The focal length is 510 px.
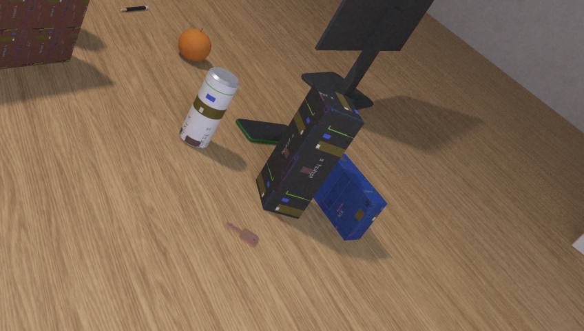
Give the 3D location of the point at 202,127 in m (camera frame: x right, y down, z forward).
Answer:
(-0.147, -0.061, 0.834)

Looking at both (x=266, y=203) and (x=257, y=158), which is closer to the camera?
(x=266, y=203)

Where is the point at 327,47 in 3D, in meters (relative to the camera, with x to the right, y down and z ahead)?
(0.083, -0.278, 1.197)

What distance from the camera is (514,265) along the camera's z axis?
1135 millimetres

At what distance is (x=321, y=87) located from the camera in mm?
785

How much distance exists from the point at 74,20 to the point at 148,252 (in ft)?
1.41

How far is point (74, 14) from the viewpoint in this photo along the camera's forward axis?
0.81 metres

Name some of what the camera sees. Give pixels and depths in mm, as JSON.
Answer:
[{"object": "box", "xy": [349, 200], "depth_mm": 861}, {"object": "can", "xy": [209, 107], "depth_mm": 816}, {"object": "key", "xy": [245, 235], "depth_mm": 739}, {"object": "phone", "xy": [261, 131], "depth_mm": 1013}]

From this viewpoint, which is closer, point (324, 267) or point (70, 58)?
point (324, 267)

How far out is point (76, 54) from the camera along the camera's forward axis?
90.4 centimetres

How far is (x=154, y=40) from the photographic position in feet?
3.67

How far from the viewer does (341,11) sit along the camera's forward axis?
112.5 cm

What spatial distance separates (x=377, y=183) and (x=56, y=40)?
679 mm

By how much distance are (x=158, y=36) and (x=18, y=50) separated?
41.0cm

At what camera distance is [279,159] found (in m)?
0.81

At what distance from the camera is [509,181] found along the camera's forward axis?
162.7cm

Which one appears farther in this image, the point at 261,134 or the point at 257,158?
the point at 261,134

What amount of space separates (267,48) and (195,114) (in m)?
0.69
